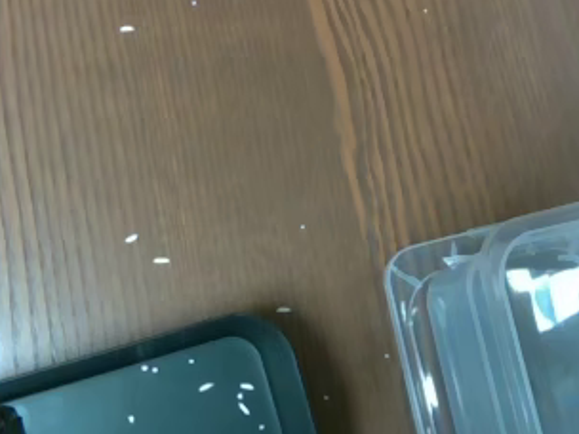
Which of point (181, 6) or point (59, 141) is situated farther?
point (181, 6)

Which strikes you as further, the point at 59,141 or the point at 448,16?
the point at 448,16

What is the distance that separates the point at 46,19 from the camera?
0.328 metres

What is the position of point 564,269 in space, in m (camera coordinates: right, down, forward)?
(0.157, 0.030, 0.347)

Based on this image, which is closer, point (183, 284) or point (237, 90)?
point (183, 284)

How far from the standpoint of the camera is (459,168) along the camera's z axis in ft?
1.160

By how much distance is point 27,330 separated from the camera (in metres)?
0.296

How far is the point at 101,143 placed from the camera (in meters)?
0.320

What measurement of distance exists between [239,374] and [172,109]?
14.2 centimetres

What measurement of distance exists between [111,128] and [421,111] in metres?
0.173

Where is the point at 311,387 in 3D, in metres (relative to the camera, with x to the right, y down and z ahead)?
(0.011, 0.087, 0.314)

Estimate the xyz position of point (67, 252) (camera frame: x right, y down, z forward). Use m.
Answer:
(-0.109, 0.017, 0.306)

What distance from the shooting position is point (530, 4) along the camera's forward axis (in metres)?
0.386

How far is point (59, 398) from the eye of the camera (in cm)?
29.0

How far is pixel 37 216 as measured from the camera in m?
0.307

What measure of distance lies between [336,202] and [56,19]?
177 millimetres

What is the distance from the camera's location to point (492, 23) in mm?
377

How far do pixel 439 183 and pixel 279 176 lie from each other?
9.2cm

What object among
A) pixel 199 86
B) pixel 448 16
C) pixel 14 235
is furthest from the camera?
pixel 448 16

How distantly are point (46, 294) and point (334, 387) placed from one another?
0.490 ft

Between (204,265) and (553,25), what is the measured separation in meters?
0.265

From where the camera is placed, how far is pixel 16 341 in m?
0.294

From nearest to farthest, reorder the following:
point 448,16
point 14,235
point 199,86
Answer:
point 14,235
point 199,86
point 448,16
